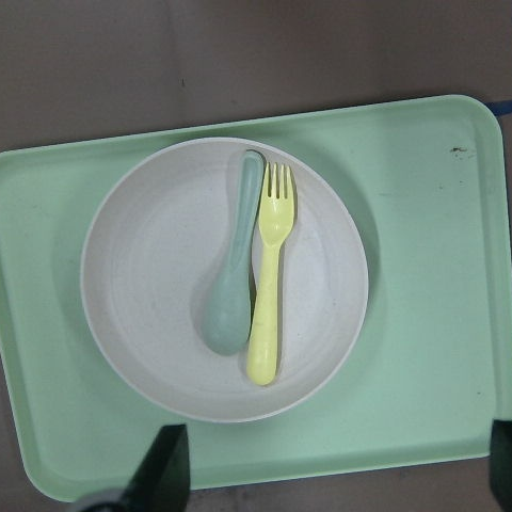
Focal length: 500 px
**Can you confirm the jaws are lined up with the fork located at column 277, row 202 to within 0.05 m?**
No.

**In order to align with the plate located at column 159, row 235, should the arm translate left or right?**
Left.

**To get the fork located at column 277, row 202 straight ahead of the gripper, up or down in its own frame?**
Up.

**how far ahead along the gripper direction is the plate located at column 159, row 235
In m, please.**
About 0.200 m.

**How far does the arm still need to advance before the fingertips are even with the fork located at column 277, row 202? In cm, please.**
About 19.2 cm.

